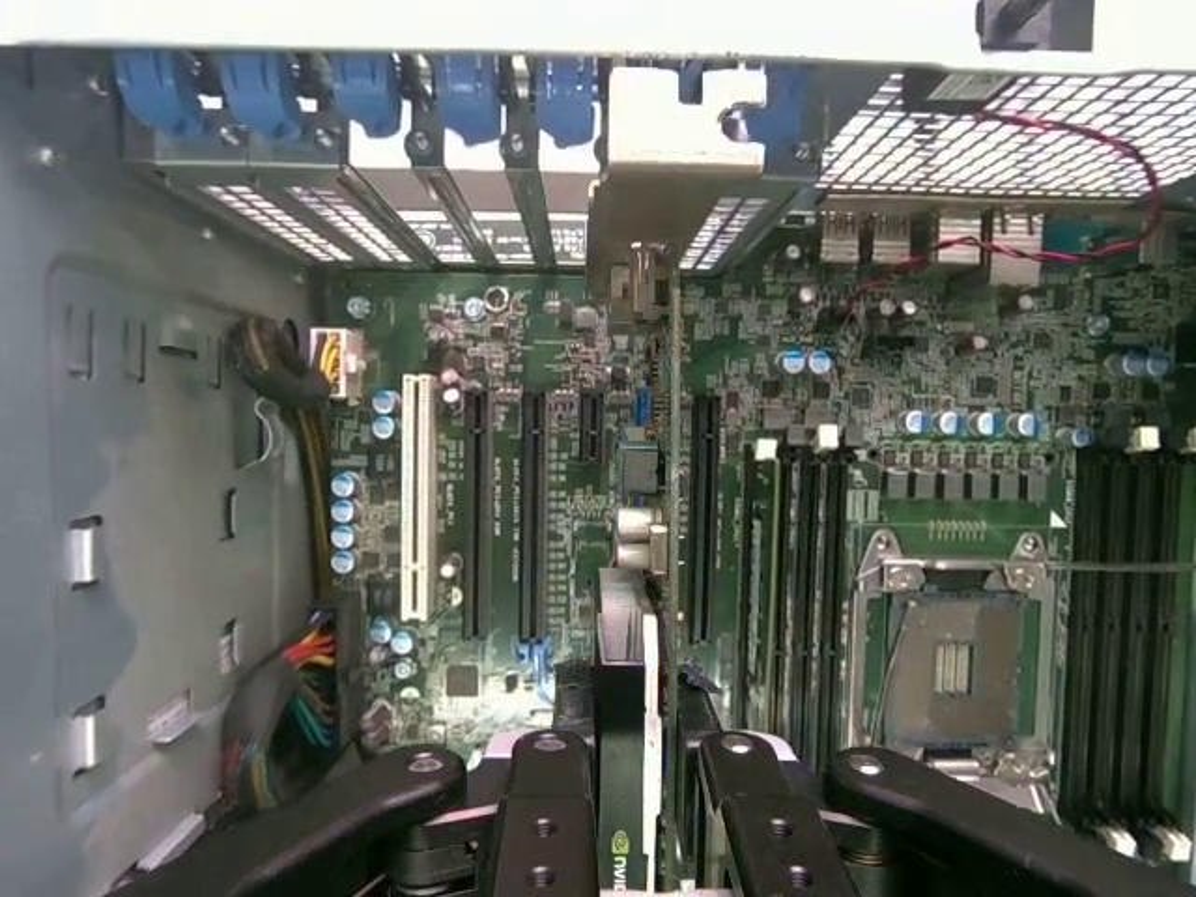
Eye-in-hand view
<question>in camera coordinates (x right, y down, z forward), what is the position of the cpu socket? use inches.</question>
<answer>(5.2, 3.0, 10.8)</answer>
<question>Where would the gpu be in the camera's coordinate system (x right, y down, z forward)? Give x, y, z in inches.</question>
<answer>(0.2, 1.4, 5.3)</answer>
